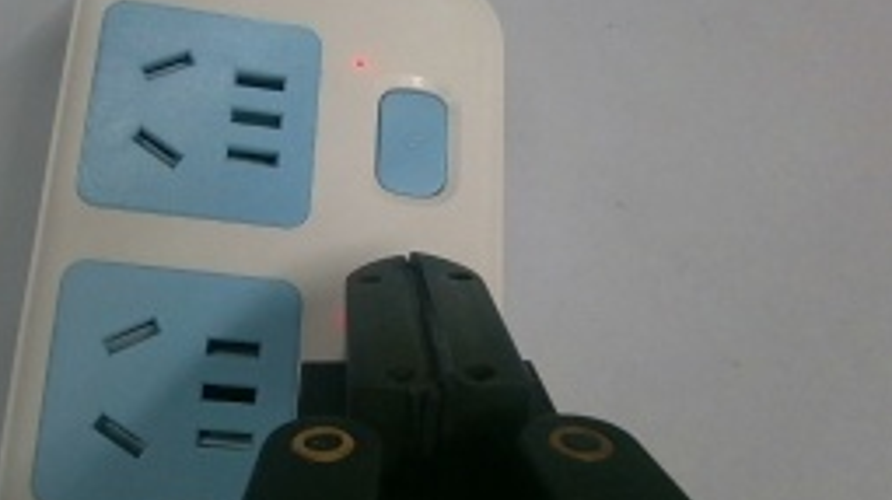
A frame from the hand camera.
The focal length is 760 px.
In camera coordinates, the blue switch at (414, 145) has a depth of 12.5 cm.
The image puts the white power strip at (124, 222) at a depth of 11.1 cm.
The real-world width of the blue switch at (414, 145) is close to 1.1 cm.
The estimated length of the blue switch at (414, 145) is 1.9 cm.
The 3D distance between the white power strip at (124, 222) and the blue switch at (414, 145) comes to 4.8 cm.
